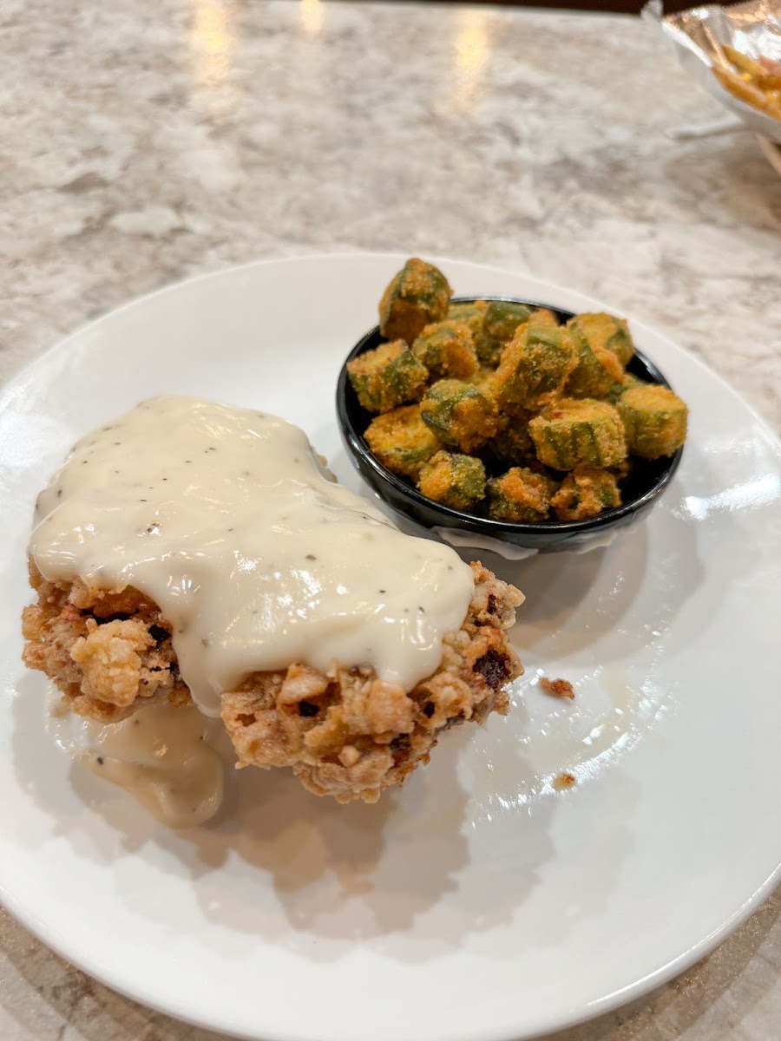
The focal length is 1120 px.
Input: What is the true 3D distance from the breaded crust at column 277, row 704 to the black oval bowl at column 483, row 527 (cm)? Roughly is fine. Number only.
Output: 9
Input: Find the real distance, not the image one, between the spot at pixel column 169, row 515 and the fried okra at column 578, row 434. Answer in cm. Roughly is fine. Number only.
Output: 13
Input: Tell me if the black oval bowl is nearer to the camera than 20 cm.
Output: no
Input: Which is closer to where the photo was taken from, the breaded crust or the fried okra at column 578, row 434?
Output: breaded crust
Input: At what distance from the camera does the white gravy at column 246, row 548 appear (cm)? Roughly is fine. Number only.
Output: 31
Input: From the camera's viewpoint, is the spot at pixel column 169, row 515 closer in than the spot at pixel column 779, row 505?
Output: yes
Input: Distance of the spot at pixel column 119, row 522 from the lens (cm)? Roughly is fine. Number only.
Output: 32
